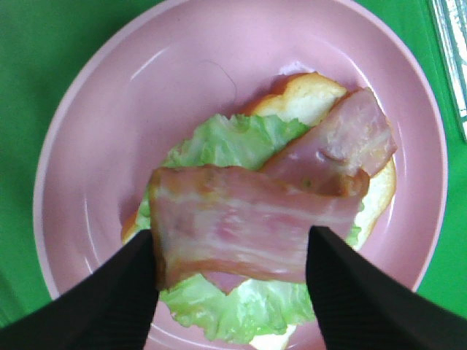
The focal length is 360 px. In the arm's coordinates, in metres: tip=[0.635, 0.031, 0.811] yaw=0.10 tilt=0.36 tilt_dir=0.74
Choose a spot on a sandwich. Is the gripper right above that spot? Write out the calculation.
Sandwich: at (234, 198)
Where the gripper would land: (231, 253)
Gap right in the picture: about 0.002 m
Gap up in the picture: about 0.018 m
Picture right, in the arm's axes = (cos(yaw), sin(yaw)) = (cos(0.10), sin(0.10)) = (0.995, 0.100)
Picture up, in the arm's axes = (-sin(yaw), cos(yaw)) = (-0.100, 0.995)
Move = gap right * picture right + gap up * picture up = 0.002 * (0.995, 0.100) + 0.018 * (-0.100, 0.995) = (0.000, 0.018) m
Target = tip + move = (0.635, 0.031) + (0.000, 0.018) = (0.635, 0.049) m
Length of the move = sqrt(0.000^2 + 0.018^2) = 0.018 m
Lined up (within 0.02 m)? 0.018 < 0.02, so yes
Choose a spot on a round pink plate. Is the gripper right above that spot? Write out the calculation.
Round pink plate: at (190, 61)
Where the gripper would land: (231, 253)
Gap right in the picture: about 0.000 m
Gap up in the picture: about 0.069 m
Picture right, in the arm's axes = (cos(yaw), sin(yaw)) = (cos(0.10), sin(0.10)) = (0.995, 0.100)
Picture up, in the arm's axes = (-sin(yaw), cos(yaw)) = (-0.100, 0.995)
Move = gap right * picture right + gap up * picture up = 0.000 * (0.995, 0.100) + 0.069 * (-0.100, 0.995) = (-0.007, 0.069) m
Target = tip + move = (0.635, 0.031) + (-0.007, 0.069) = (0.628, 0.100) m
Length of the move = sqrt((-0.007)^2 + 0.069^2) = 0.069 m
Lined up (within 0.02 m)? 0.069 >= 0.02, so no
